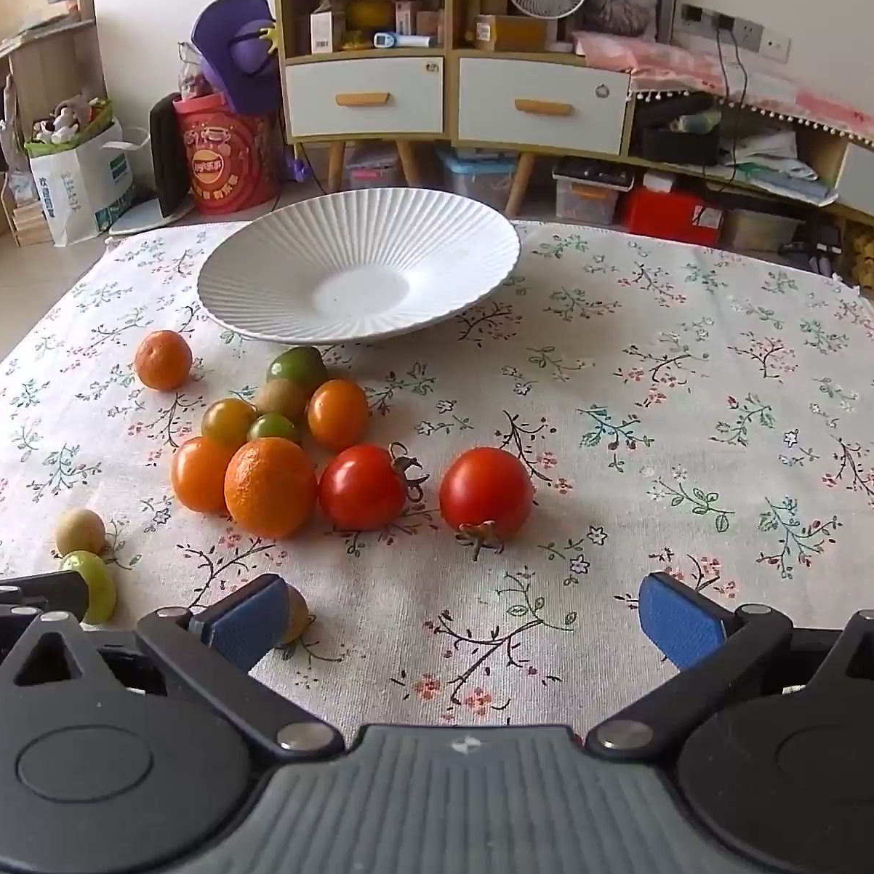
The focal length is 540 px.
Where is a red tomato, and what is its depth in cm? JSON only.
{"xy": [485, 492], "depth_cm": 21.2}
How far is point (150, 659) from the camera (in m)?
0.072
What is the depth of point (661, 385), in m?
0.295
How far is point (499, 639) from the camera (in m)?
0.198
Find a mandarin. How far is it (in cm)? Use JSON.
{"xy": [270, 486], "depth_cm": 20.4}
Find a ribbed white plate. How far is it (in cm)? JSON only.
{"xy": [278, 263], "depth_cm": 34.7}
